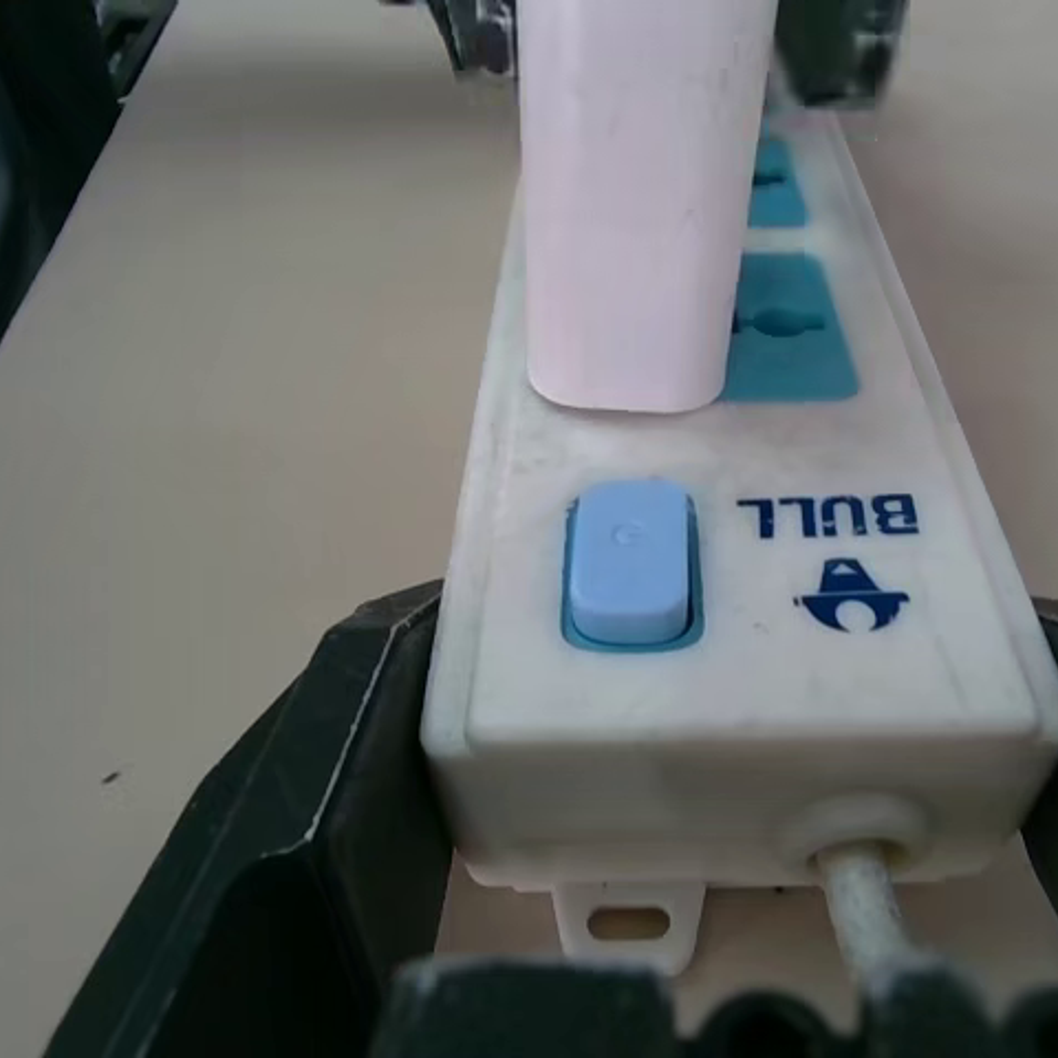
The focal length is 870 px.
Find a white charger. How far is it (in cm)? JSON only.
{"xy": [631, 199], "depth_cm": 8.0}
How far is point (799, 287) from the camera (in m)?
0.111
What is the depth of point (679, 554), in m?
0.078
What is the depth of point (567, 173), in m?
0.080
